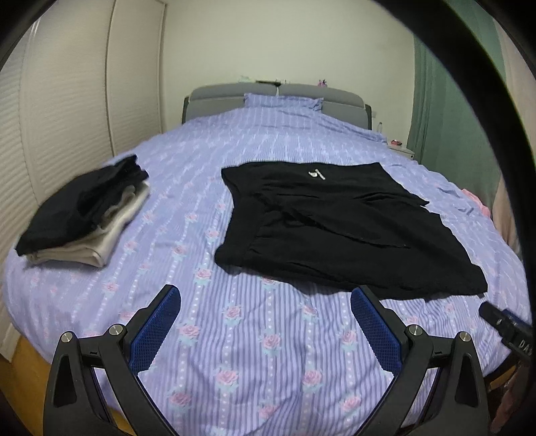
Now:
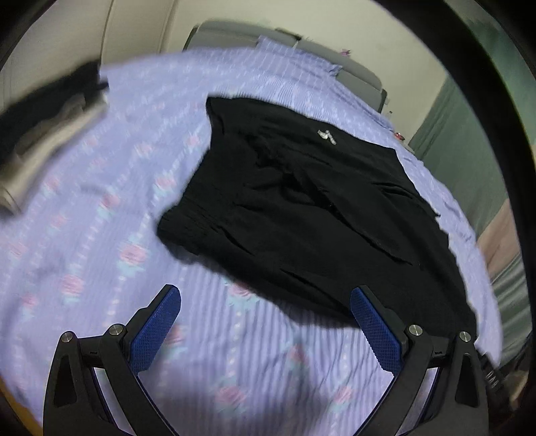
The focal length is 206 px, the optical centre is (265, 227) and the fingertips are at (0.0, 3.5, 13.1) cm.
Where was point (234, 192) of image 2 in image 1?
[254, 230]
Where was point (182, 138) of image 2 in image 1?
[214, 205]
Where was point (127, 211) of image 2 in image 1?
[192, 252]
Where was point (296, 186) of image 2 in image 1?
[291, 218]
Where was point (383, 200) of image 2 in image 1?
[364, 208]
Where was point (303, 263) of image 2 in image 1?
[300, 258]
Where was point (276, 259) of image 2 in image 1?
[284, 258]
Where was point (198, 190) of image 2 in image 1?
[233, 233]
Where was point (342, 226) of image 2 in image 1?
[328, 233]
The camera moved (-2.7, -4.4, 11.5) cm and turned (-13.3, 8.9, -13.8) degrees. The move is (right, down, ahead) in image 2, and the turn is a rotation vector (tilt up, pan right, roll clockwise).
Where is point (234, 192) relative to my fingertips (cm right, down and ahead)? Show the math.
Same point in image 1: (254, 230)
Lens distortion: small
Corrected for the turn = (254, 230) rotated by (13.3, -8.9, 13.8) degrees = (226, 175)
Shift in y = 175 − 192 = -17 px
Pixels from centre = 175 − 227 = -52 px
Depth = (focal length × move down − pixels from centre × move ahead) / shift = (206 × (-4.4) − (-52) × 11.5) / (-17) = (-906.4 − (-598)) / (-17) = -308.4 / (-17) = 18.1 cm
Right of the camera = (x − centre x) × depth / focal length = (234 − 265) × 18.1 / 206 = -2.7 cm
Down from the camera = (y − centre y) × depth / focal length = (192 − 227) × 18.1 / 206 = -3.1 cm
Offset = (right, down, depth) − fingertips = (-2.7, -3.1, 18.1) − (0.0, 3.5, 13.1) = (-2.7, -6.6, 5.0) cm
Is that point where the fingertips would close? no
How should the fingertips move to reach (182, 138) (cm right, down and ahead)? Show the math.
Same point in image 1: (214, 205)
Lens distortion: too large to triangulate
Estimated depth ≈ 22.8 cm
Right of the camera ≈ -10.6 cm
Down from the camera ≈ -11.3 cm
Offset = (right, down, depth) − fingertips = (-10.6, -11.3, 22.8) − (0.0, 3.5, 13.1) = (-10.6, -14.8, 9.7) cm
Is that point where the fingertips would close? no
